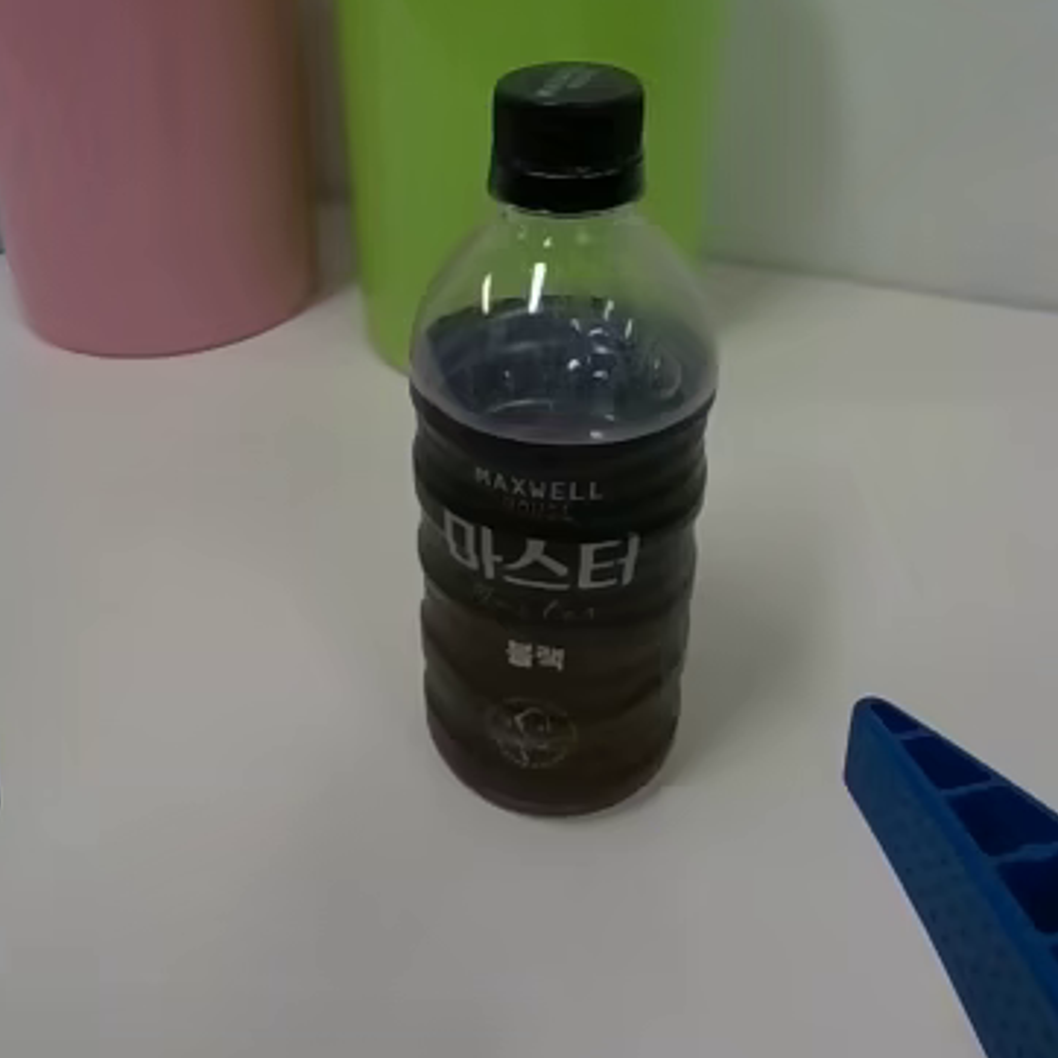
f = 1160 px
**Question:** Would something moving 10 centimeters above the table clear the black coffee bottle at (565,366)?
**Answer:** No

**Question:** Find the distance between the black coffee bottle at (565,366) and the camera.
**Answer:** Roughly 23.0 centimeters

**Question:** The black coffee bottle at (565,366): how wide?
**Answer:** Roughly 6.1 centimeters

